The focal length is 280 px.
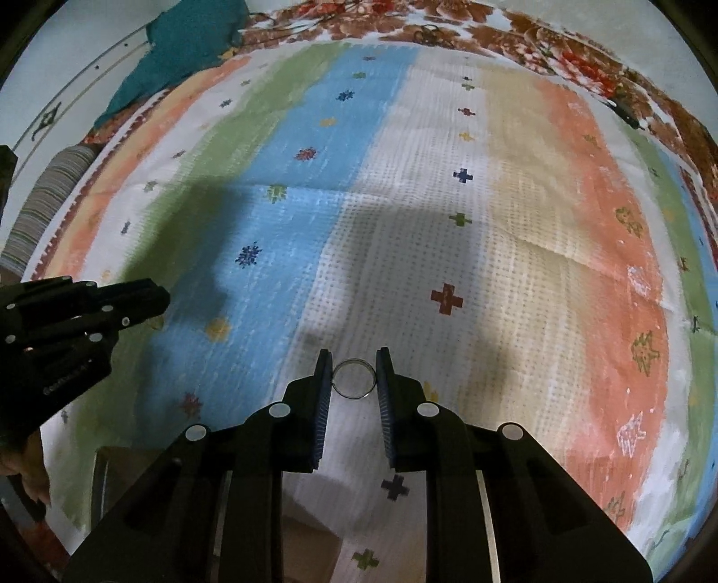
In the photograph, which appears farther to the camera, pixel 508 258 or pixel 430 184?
pixel 430 184

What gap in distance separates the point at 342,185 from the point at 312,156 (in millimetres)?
53

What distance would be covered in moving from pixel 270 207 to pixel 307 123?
0.394 feet

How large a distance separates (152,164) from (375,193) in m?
0.315

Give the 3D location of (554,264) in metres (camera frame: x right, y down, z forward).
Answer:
(0.141, -0.021, 0.161)

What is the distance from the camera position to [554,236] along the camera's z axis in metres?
0.169

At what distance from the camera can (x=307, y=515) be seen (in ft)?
0.403

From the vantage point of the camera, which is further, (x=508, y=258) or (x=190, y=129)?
(x=190, y=129)

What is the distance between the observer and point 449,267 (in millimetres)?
168

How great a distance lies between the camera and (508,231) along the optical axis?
0.175m

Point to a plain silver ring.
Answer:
[354, 379]

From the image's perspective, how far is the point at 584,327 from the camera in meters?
0.143

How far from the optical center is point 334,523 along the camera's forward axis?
0.119m

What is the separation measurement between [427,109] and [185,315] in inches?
11.92

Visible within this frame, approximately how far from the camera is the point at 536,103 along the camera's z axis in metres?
0.249

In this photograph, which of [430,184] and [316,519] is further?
[430,184]

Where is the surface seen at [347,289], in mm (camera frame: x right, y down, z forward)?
(-7, -2, 171)

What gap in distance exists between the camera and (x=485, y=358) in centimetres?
14.6
